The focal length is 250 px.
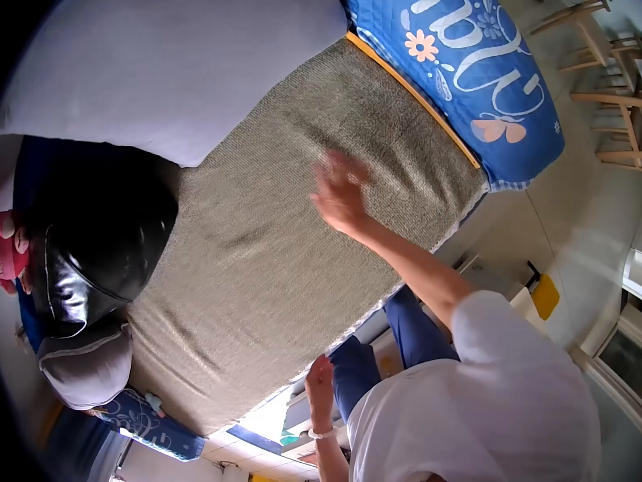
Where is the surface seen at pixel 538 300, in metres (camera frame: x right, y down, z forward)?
(1.122, 0.320, 0.881)

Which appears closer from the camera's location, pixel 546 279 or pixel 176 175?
pixel 176 175

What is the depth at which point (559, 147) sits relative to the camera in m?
0.325

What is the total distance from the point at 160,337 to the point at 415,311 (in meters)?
0.805

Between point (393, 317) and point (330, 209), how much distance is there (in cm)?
36.9

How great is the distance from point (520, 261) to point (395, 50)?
1.329m

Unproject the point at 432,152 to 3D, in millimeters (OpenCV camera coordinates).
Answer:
(243, -200, 483)

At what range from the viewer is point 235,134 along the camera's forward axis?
49.3 centimetres

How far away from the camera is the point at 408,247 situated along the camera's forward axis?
38.7cm

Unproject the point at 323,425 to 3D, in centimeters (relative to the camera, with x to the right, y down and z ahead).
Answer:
(-0.7, 35.2, 37.5)

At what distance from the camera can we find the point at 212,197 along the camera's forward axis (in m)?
0.534

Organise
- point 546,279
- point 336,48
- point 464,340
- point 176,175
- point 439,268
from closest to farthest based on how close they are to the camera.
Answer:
1. point 464,340
2. point 439,268
3. point 336,48
4. point 176,175
5. point 546,279

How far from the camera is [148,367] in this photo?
710 millimetres

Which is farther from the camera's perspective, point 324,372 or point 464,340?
point 324,372

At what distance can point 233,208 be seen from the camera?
540 mm

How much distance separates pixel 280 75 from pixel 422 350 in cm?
68.5

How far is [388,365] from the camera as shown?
1.170 meters

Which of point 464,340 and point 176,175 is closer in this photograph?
point 464,340

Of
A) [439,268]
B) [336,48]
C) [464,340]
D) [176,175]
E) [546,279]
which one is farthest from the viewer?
[546,279]

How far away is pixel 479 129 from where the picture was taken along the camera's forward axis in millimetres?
391

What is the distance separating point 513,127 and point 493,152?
94mm

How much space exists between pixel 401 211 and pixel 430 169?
0.119 meters

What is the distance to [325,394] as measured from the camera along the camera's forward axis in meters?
0.417
